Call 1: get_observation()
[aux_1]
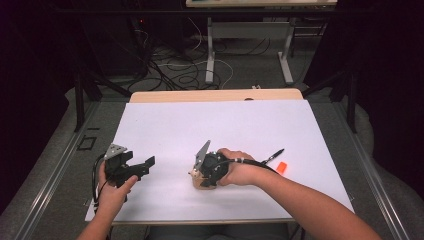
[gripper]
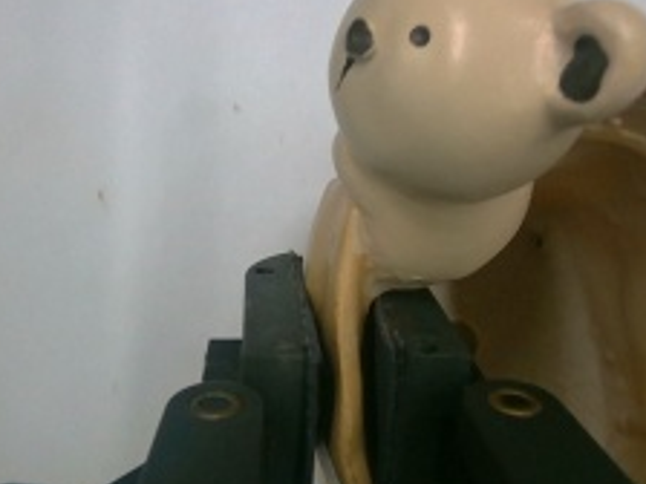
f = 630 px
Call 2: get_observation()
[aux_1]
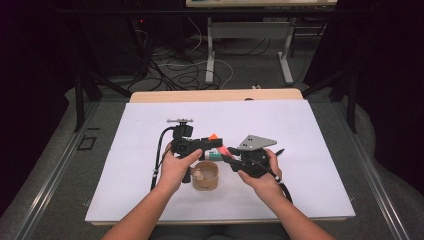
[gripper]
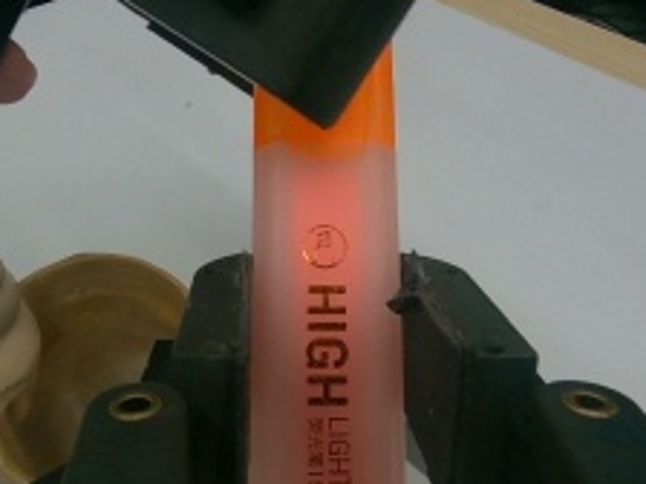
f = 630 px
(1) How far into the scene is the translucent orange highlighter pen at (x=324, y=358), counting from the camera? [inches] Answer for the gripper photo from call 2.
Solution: about 3.4 inches
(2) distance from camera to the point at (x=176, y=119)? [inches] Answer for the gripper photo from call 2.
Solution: about 14.5 inches
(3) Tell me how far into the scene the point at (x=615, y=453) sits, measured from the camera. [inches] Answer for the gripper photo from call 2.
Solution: about 2.4 inches
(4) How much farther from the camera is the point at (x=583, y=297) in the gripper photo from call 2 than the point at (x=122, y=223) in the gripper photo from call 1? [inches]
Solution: 5.1 inches
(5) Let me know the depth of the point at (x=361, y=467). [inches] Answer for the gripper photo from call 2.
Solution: about 3.3 inches
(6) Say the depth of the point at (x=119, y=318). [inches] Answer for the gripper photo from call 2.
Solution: about 7.7 inches
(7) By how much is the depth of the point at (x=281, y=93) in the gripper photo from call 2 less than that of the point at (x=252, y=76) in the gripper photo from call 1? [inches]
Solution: 3.3 inches
